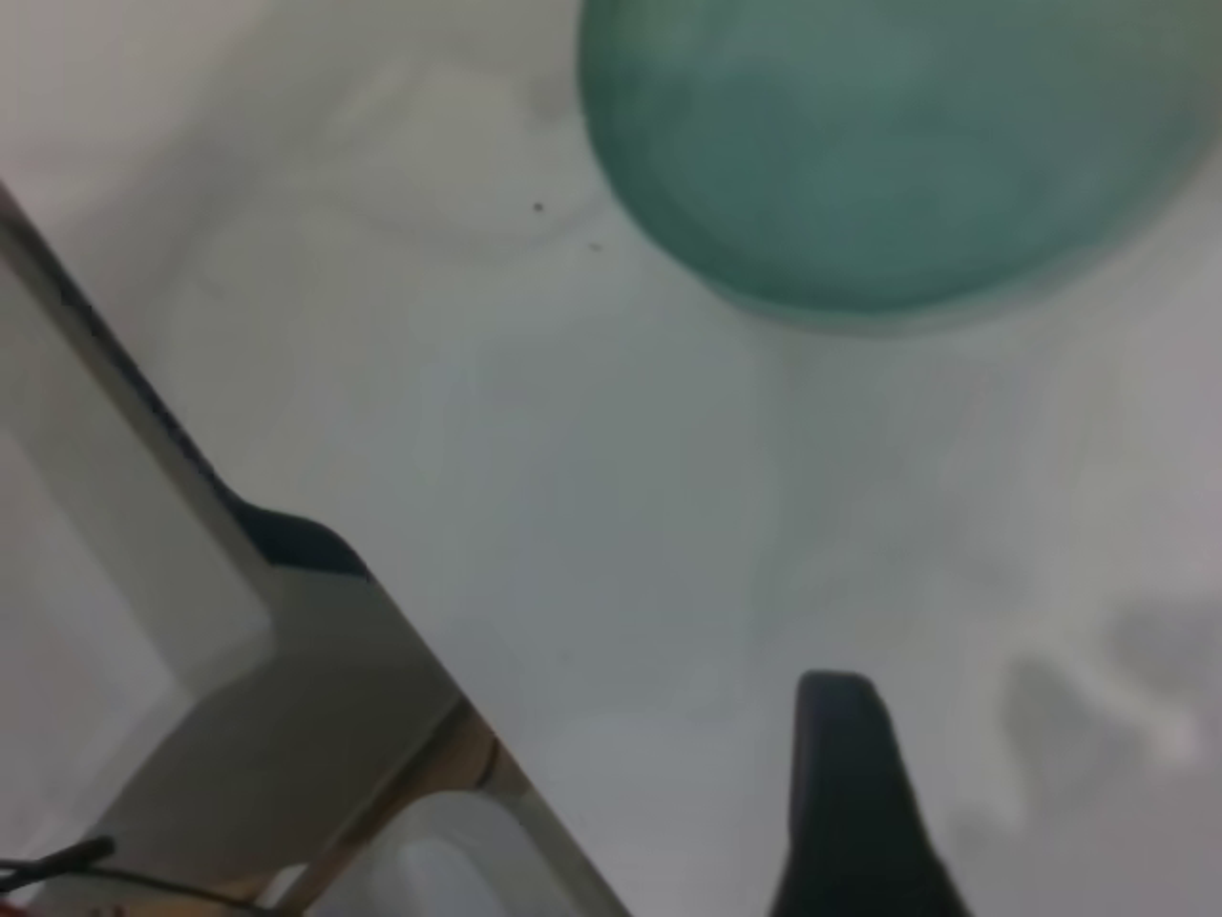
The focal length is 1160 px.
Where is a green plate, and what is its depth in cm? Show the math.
Location: (881, 151)
Edge pixels: (598, 159), (1200, 159)
Apparent size = 1200 - 598 = 602 px
Physical size ≈ 17.8 cm
Depth = focal length * physical size / apparent size = 1160 * 17.8 / 602 = 34.3 cm
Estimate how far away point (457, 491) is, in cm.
40.3
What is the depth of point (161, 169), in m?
0.491
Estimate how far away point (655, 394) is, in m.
0.379
